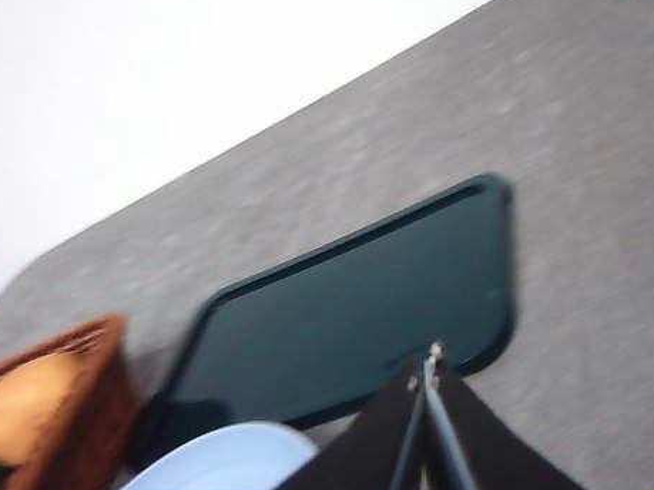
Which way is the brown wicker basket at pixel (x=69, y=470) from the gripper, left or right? From the hand's current position, the brown wicker basket at pixel (x=69, y=470) is to the left.
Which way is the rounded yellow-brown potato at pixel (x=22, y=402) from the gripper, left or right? From the hand's current position, the rounded yellow-brown potato at pixel (x=22, y=402) is to the left.
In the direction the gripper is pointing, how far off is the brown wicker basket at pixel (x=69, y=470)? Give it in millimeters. Along the tool axis, the brown wicker basket at pixel (x=69, y=470) sits beyond the tool tip by 197 millimeters.
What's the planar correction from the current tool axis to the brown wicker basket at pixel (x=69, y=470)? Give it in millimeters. In the gripper's frame, pointing the fingers straight at the brown wicker basket at pixel (x=69, y=470) calls for a shift of 205 millimeters to the left and 180 millimeters down.
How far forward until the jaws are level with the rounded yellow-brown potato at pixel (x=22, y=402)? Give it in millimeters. Looking down the gripper's axis, the fingertips are behind the rounded yellow-brown potato at pixel (x=22, y=402) by 237 millimeters.
